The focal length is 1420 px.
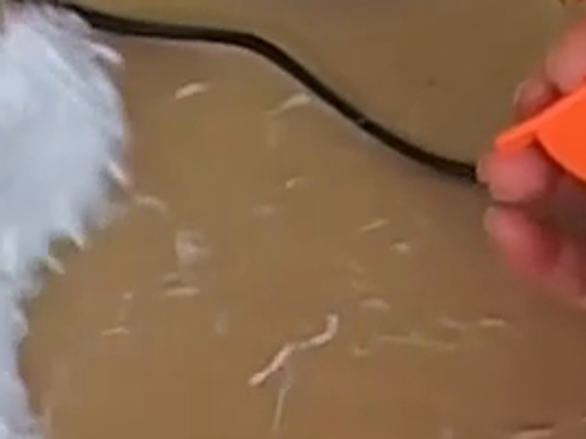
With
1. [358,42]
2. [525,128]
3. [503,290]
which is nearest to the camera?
[525,128]

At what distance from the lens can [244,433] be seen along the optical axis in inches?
12.48

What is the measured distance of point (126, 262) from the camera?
0.350m

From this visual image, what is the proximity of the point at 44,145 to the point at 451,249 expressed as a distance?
0.104 m

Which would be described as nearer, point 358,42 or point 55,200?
point 55,200

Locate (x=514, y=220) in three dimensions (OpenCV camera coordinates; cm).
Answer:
(5.0, 0.0, 31.8)

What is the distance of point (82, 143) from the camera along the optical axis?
0.332 meters

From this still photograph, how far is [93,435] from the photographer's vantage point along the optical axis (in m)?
0.317

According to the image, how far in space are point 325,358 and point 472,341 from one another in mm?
36

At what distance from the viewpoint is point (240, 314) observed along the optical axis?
34.1 centimetres

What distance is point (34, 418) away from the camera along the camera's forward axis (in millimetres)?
317

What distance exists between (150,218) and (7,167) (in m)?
0.049

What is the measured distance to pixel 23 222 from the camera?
1.071 feet

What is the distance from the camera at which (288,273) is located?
1.148 ft

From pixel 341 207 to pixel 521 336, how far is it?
59 mm

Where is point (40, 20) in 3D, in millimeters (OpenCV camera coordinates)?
(-57, -45, 322)

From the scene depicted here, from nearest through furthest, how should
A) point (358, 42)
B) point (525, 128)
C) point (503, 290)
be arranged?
point (525, 128), point (503, 290), point (358, 42)

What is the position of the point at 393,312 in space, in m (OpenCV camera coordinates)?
(0.024, 0.022, 0.342)

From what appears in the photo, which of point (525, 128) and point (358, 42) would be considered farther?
point (358, 42)

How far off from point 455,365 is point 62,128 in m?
0.106

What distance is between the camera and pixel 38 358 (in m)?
0.329

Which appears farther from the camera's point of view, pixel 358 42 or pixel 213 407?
pixel 358 42
